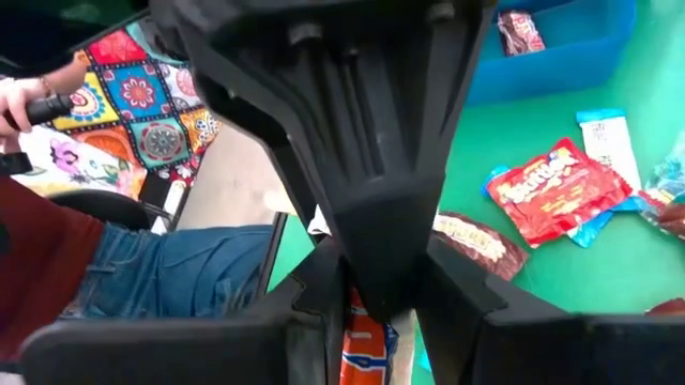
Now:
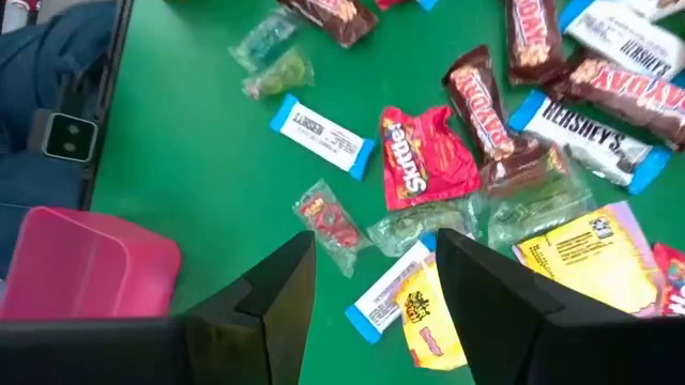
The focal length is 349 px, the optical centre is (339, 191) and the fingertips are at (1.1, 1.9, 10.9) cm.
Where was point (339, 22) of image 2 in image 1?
[490, 263]
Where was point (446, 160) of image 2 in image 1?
out of view
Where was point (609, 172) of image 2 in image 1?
out of view
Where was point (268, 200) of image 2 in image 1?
out of view
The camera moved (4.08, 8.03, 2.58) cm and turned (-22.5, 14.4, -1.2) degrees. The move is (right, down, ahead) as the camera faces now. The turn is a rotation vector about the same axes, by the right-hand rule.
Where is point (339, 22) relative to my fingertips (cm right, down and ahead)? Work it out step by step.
Same point in image 1: (490, 263)
Lens distortion: small
Corrected for the turn = (490, 263) rotated by (22.5, -14.4, 1.2) degrees = (393, 125)
Parallax in y = 125 − 22 = 103 px
Pixels from centre = 125 − 191 = -66 px
Depth = (focal length × move down − pixels from centre × move ahead) ÷ parallax = (349 × 8.03 − (-66) × 2.58) ÷ 103 = (2802.47 − (-170.28)) ÷ 103 = 2972.75 ÷ 103 = 28.9 cm
Right of the camera ≈ 0.0 cm
Down from the camera ≈ -14.1 cm
Offset = (right, down, depth) − fingertips = (0.0, -14.1, 28.9) − (1.1, 1.9, 10.9) = (-1.1, -16.0, 18.0) cm
Would closing now pinch that exact spot? no
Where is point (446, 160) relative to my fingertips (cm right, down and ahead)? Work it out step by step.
Same point in image 1: out of view, so can't triangulate
Depth ≈ 24.9 cm
Right of the camera = (x − centre x) × depth ÷ focal length = (446 − 339) × 24.9 ÷ 349 = 7.6 cm
Down from the camera = (y − centre y) × depth ÷ focal length = (160 − 191) × 24.9 ÷ 349 = -2.2 cm
Offset = (right, down, depth) − fingertips = (7.6, -2.2, 24.9) − (1.1, 1.9, 10.9) = (6.5, -4.1, 14.0) cm
Would closing now pinch that exact spot? no
